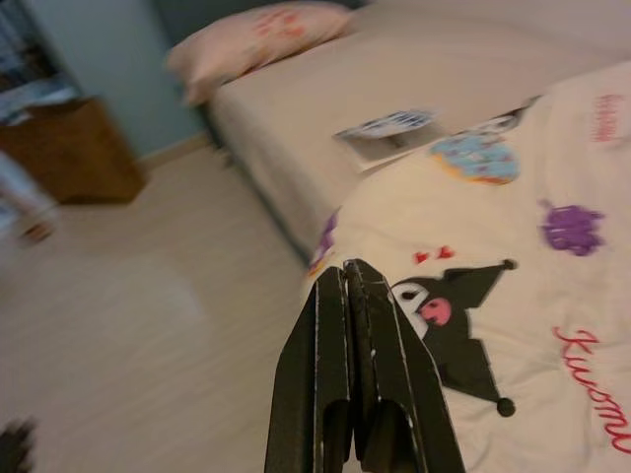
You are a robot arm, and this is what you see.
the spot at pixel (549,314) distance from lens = 478 millimeters.
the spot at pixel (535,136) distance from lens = 692 millimeters.
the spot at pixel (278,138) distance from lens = 896 millimeters.
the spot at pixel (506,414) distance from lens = 411 millimeters.
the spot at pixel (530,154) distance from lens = 674 millimeters.
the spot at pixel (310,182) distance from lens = 792 millimeters.
